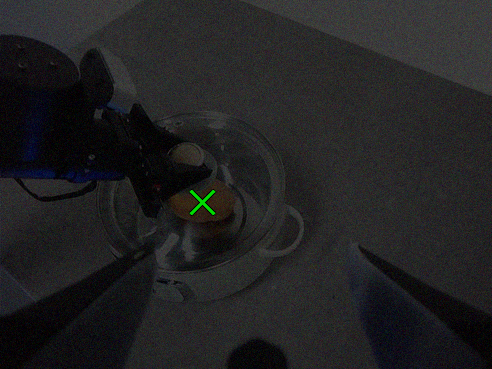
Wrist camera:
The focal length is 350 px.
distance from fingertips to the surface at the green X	33.8 cm
